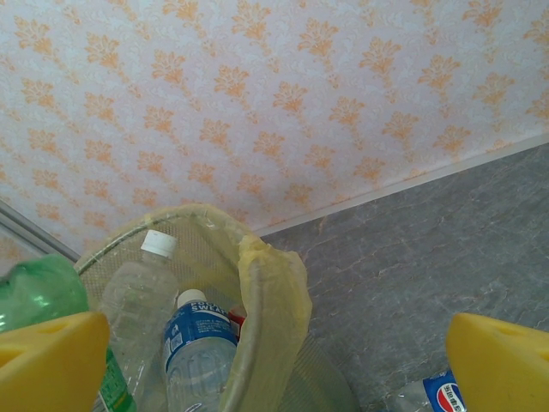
The distance from the camera to the point at (79, 250) is 80 centimetres.
The range from the camera to the point at (208, 202) is 68 centimetres.
In camera coordinates, the point at (264, 278) has a depth of 22 centimetres.
The Euclidean distance from the point at (335, 45) to the point at (501, 379) measures 48 centimetres.
A straight line from the point at (208, 202) to the point at (79, 250) would be 37 centimetres long.
The point at (501, 379) appears at a camera distance of 7 centimetres.
